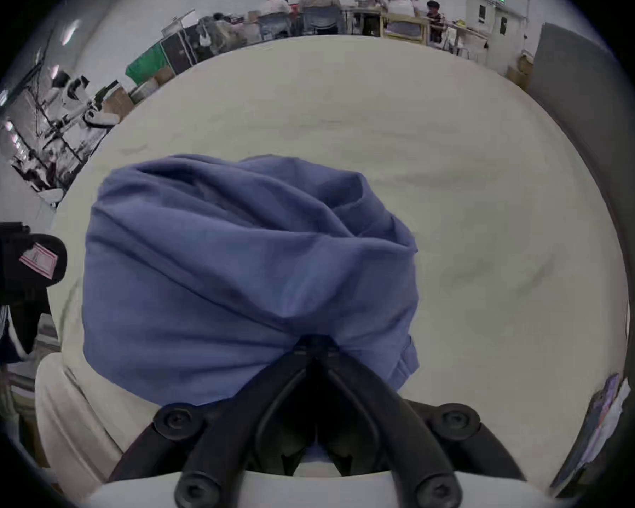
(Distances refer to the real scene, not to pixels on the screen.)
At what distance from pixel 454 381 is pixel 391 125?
0.801 ft

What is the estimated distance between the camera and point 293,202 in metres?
0.096

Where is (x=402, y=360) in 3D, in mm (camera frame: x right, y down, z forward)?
(51, 63, 102)

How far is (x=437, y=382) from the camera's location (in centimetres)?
9.2

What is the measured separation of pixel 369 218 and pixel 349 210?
0.56 inches

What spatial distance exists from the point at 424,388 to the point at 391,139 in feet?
0.705

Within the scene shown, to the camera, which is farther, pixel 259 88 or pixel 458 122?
pixel 259 88

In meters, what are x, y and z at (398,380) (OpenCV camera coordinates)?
(0.049, 0.075, 0.098)

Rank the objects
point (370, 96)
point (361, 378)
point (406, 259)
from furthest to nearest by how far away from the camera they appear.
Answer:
point (370, 96) → point (406, 259) → point (361, 378)

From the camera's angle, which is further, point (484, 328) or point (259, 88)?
point (259, 88)

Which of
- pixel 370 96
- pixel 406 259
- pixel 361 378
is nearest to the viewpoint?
pixel 361 378

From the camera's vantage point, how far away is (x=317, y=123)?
0.198 meters

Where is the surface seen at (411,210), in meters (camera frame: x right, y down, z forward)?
(0.071, -0.033, 0.140)

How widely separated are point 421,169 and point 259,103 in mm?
251

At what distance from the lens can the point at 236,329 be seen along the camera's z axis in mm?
86

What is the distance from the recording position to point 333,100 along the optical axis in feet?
0.721

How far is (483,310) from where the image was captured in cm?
10.4

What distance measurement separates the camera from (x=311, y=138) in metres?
0.186

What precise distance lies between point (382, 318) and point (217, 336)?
3.32 inches

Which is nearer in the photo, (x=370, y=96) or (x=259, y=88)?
(x=370, y=96)

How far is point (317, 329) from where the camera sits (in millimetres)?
88

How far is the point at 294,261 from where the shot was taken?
0.286 feet
